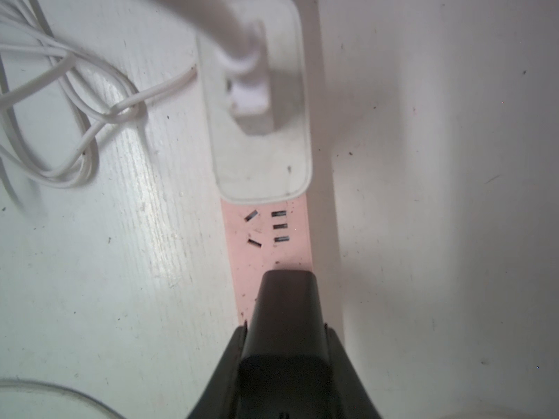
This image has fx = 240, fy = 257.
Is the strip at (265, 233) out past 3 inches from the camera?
Yes.
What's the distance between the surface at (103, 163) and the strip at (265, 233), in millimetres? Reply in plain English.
Straight-line distance, the surface at (103, 163) to the strip at (265, 233): 110 millimetres.
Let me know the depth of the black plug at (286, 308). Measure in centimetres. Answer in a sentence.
The black plug at (286, 308) is at a depth of 8.9 centimetres.
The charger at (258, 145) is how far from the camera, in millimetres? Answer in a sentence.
The charger at (258, 145) sits 59 millimetres from the camera.
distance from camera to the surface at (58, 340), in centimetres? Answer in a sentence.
From the lens, the surface at (58, 340) is about 16.6 centimetres away.
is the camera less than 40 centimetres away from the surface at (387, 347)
Yes.
